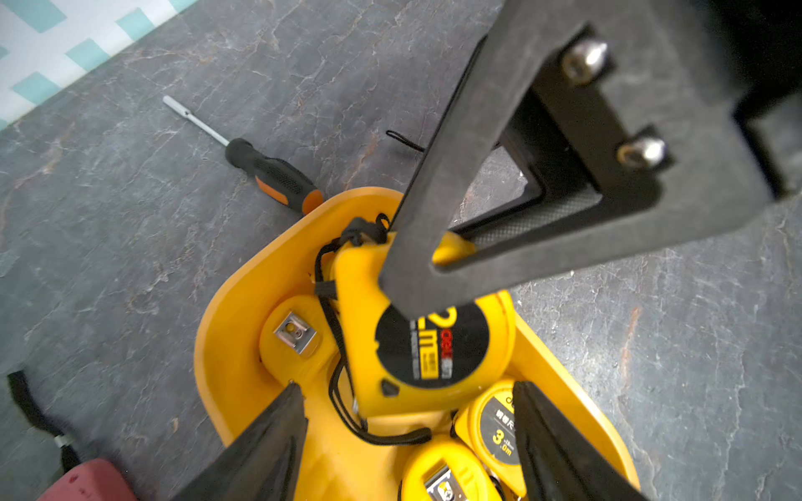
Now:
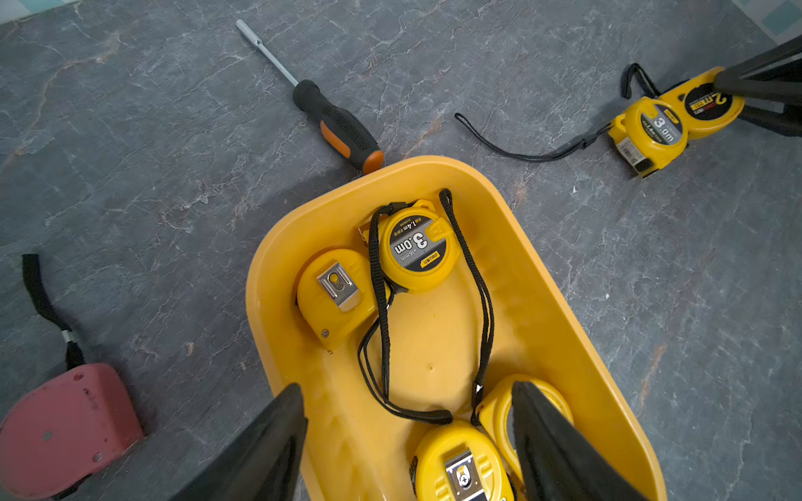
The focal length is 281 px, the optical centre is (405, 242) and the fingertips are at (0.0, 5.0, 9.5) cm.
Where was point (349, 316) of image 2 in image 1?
[312, 360]
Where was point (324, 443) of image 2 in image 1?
[308, 487]
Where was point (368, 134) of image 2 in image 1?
[301, 177]
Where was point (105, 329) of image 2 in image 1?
[95, 424]
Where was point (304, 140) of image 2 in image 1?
[247, 196]
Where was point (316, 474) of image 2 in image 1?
out of view
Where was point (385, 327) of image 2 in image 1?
[348, 362]
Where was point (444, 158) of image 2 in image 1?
[368, 188]
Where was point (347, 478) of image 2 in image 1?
out of view
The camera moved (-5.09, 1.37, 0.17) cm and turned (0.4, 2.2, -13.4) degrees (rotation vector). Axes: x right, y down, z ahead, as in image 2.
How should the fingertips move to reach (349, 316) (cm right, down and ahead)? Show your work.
Match in image 1: (312, 360)
Lens distortion: small
With the camera's turn undone = (312, 360) rotated by (-0.4, -2.2, 13.4) degrees = (274, 338)
Parallax in x = 274 - 349 = -75 px
Pixels from centre = 274 - 405 = -131 px
Depth = (focal length * move right - pixels from centre * move ahead) / parallax = (281 * (-5.09) - (-131) * 0.17) / (-75) = (-1430.29 - (-22.27)) / (-75) = -1408.02 / (-75) = 18.8 cm
Right of the camera ~ -3.7 cm
Down from the camera ~ 4.6 cm
From the fingertips = (right, down, depth) - fingertips = (-3.7, 4.6, 18.8) - (0.0, 5.0, 9.5) = (-3.7, -0.4, 9.3) cm
Between the fingers? no
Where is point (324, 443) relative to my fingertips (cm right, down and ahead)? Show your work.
Match in image 1: (308, 487)
Lens distortion: small
With the camera's turn undone = (308, 487) rotated by (-0.4, -2.2, 13.4) degrees = (239, 464)
Parallax in x = 239 - 324 = -85 px
Pixels from centre = 239 - 405 = -166 px
Depth = (focal length * move right - pixels from centre * move ahead) / parallax = (281 * (-5.09) - (-166) * 0.17) / (-85) = (-1430.29 - (-28.22)) / (-85) = -1402.07 / (-85) = 16.5 cm
Right of the camera ~ -4.8 cm
Down from the camera ~ 11.1 cm
From the fingertips = (right, down, depth) - fingertips = (-4.8, 11.1, 16.5) - (0.0, 5.0, 9.5) = (-4.8, 6.1, 7.0) cm
Between the fingers? no
